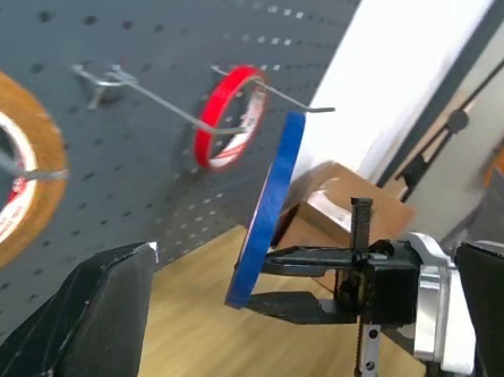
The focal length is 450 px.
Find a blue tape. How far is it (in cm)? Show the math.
Pixel: (262, 228)
Edges: (235, 307), (300, 113)
Apparent size = sqrt((300 - 235)^2 + (307 - 113)^2) = 205 px
Physical size: about 11.7 cm
Distance from the camera = focal length * physical size / apparent size = 450 * 11.7 / 205 = 25.7 cm
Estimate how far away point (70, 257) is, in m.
0.313
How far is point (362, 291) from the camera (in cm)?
26.4
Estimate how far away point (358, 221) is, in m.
0.287
